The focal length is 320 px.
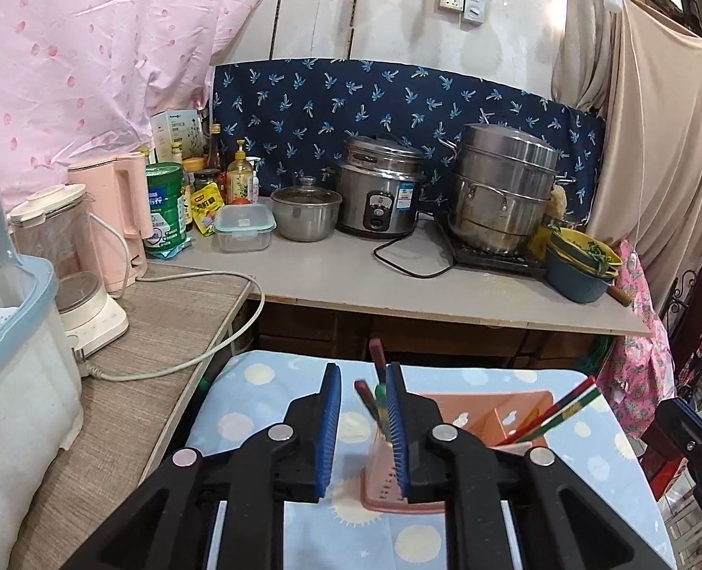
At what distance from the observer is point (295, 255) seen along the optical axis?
74.8cm

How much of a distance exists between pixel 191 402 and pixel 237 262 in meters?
0.35

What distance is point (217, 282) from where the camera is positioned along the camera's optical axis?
558 mm

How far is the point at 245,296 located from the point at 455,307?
40.3cm

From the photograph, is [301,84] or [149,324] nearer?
[149,324]

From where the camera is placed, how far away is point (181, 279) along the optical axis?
1.810ft

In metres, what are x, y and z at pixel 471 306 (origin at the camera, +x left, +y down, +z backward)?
(-0.251, 0.045, -0.632)

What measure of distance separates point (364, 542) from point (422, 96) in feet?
3.67

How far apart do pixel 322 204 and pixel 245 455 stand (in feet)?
2.41

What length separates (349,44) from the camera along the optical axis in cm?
90.9

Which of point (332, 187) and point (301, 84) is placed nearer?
point (301, 84)

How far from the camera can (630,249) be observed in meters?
0.87

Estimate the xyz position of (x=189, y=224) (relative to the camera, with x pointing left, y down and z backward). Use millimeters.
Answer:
(454, -170, -803)

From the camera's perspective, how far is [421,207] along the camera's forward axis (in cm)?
113.5

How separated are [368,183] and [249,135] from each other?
0.55 m

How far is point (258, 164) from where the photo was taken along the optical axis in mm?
1091

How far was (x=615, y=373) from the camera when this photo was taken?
0.72 meters

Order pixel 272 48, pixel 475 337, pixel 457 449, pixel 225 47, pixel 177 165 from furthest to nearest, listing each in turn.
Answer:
pixel 272 48, pixel 225 47, pixel 475 337, pixel 177 165, pixel 457 449

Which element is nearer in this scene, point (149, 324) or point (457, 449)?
point (457, 449)

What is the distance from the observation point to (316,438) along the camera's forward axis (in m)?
0.08

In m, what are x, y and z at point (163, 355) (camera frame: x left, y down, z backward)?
(0.261, 0.096, -0.380)

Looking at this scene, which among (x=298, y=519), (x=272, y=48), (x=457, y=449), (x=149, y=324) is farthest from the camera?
(x=272, y=48)

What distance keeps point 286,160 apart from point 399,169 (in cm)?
48.5
